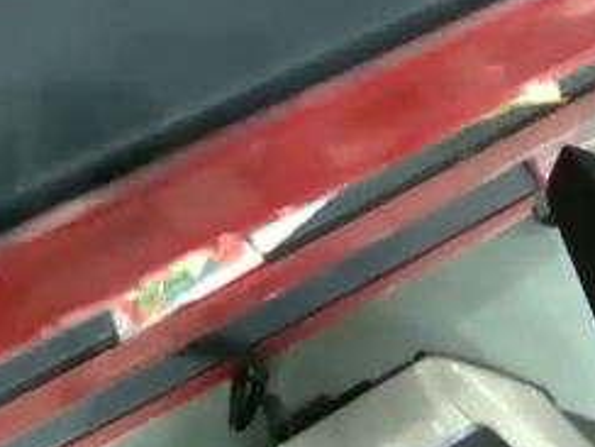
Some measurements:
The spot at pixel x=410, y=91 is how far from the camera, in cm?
The camera sees the spot at pixel x=410, y=91 at a depth of 23.4 cm.
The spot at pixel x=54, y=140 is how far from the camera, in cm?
The camera sees the spot at pixel x=54, y=140 at a depth of 19.5 cm.
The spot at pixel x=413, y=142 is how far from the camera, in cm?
The camera sees the spot at pixel x=413, y=142 at a depth of 24.9 cm.
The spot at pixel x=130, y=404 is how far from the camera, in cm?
The camera sees the spot at pixel x=130, y=404 at a depth of 95.9 cm.
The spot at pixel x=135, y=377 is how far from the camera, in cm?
The camera sees the spot at pixel x=135, y=377 at a depth of 94.9 cm.
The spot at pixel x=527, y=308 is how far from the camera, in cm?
The camera sees the spot at pixel x=527, y=308 at a depth of 121.6 cm.
